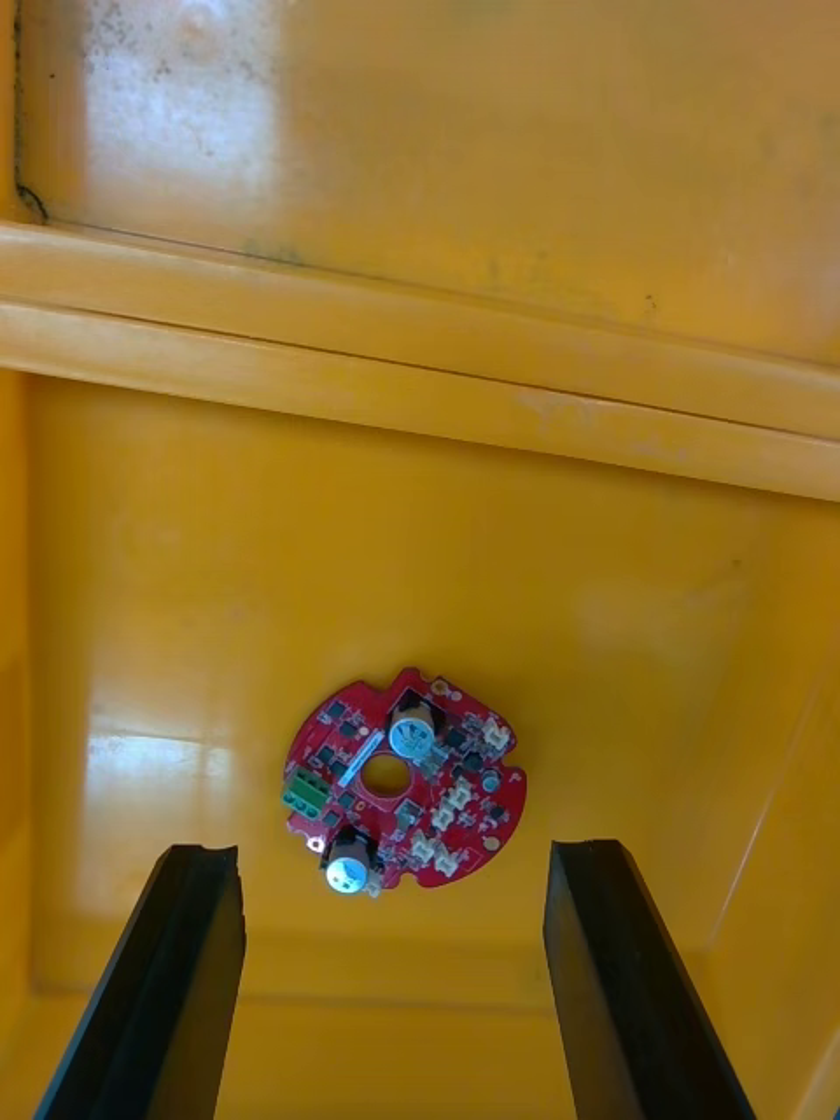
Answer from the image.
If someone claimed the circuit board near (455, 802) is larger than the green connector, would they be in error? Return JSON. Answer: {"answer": "no"}
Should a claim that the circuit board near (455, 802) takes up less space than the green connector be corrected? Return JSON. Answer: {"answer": "yes"}
